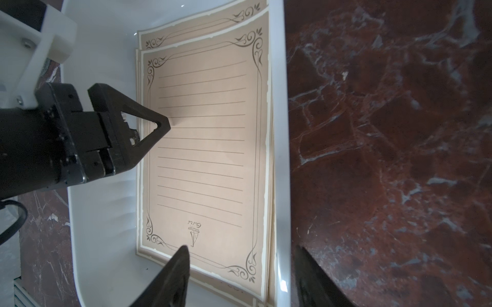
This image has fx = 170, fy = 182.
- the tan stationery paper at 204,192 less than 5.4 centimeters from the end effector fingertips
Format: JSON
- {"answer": false}
